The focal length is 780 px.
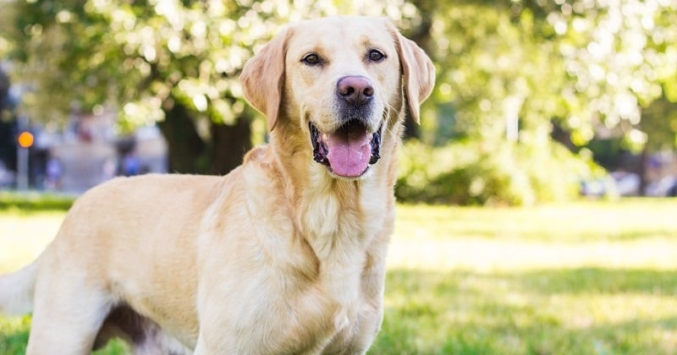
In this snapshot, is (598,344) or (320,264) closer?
(320,264)

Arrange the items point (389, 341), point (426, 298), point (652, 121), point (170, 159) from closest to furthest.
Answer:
point (389, 341)
point (426, 298)
point (170, 159)
point (652, 121)

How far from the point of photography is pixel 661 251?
1051 cm

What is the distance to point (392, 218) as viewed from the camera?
360 centimetres

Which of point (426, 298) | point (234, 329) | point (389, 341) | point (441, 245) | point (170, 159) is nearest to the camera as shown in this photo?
point (234, 329)

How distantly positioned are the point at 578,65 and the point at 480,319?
29.4 feet

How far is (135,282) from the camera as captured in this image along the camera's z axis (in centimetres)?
376

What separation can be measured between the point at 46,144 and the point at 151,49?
2071 inches

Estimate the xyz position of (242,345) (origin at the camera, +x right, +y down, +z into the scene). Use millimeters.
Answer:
(-390, 682, 3148)

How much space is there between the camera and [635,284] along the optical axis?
24.7 ft

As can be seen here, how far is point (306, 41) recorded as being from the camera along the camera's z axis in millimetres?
3479

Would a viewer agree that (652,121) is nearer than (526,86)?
No

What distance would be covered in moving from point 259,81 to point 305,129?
0.36m

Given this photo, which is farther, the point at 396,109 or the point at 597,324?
the point at 597,324

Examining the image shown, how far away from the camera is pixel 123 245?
3.79 meters

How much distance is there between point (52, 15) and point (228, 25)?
4.95 m

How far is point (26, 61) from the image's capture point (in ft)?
53.1

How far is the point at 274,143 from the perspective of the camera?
3.46 meters

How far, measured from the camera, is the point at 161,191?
3.92 metres

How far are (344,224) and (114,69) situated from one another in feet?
31.2

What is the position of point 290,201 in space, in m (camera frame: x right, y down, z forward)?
(-0.21, 0.10, 3.36)

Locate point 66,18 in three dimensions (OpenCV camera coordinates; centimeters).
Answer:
(-463, -271, 1319)

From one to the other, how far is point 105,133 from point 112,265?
53.6m
